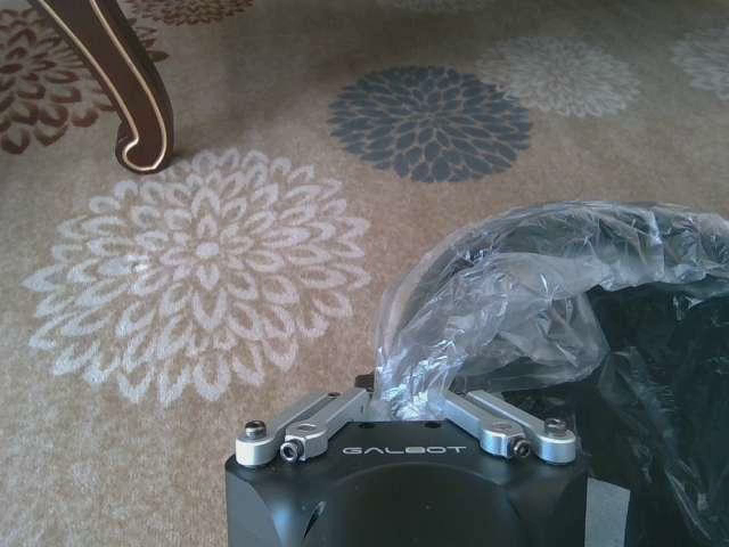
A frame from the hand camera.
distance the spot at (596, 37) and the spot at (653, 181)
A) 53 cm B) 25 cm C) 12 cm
A
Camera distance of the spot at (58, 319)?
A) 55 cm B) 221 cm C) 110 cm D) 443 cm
A
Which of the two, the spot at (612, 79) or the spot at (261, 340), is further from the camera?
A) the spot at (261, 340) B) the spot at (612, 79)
B
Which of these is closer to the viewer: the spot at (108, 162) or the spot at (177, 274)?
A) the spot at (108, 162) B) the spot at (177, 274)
B
